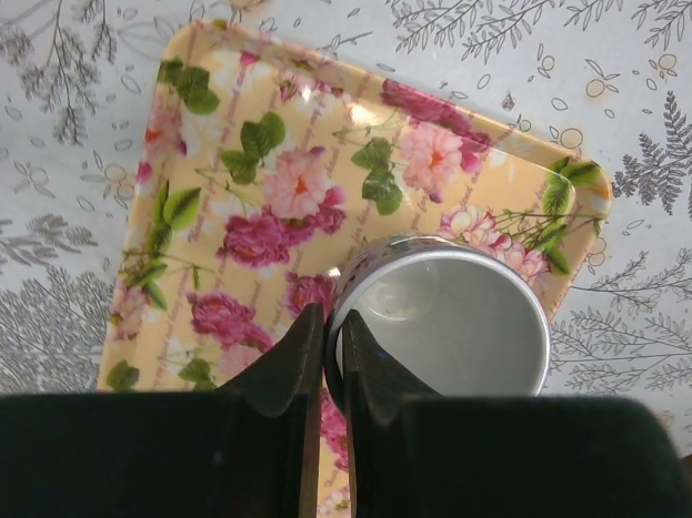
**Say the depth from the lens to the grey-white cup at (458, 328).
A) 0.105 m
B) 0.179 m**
B

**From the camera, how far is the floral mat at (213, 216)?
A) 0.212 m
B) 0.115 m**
A

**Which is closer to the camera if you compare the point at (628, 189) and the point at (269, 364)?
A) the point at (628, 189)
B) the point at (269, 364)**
B

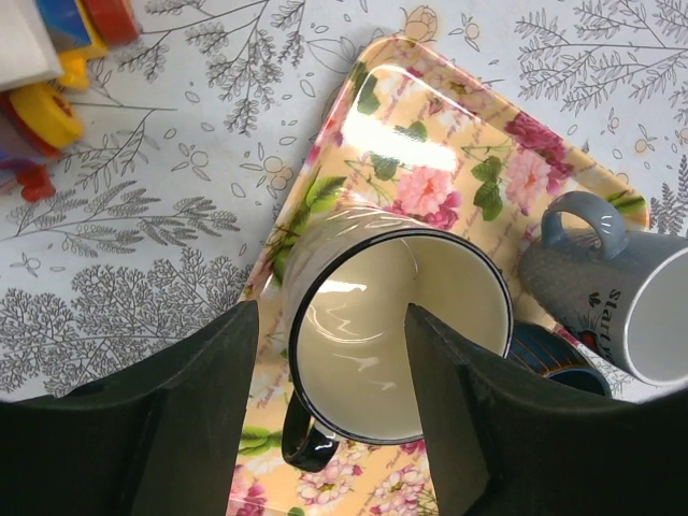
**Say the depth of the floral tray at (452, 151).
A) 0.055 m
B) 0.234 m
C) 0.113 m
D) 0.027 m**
B

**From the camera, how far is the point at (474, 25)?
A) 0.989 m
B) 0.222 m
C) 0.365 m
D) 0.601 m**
B

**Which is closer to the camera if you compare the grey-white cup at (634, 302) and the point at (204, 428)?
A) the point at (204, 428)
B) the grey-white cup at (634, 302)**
A

